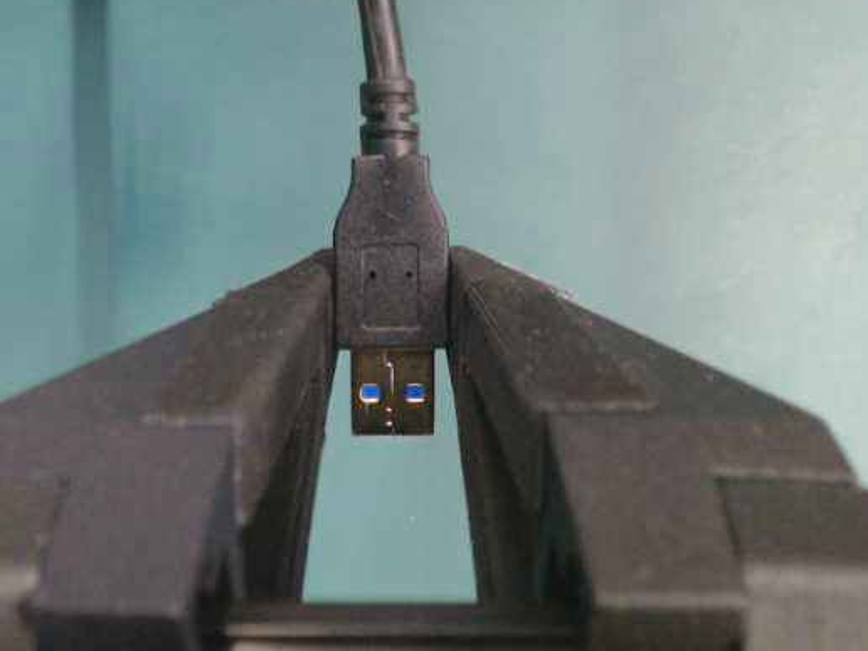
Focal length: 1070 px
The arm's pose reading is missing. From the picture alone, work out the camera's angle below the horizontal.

Approximately 71°

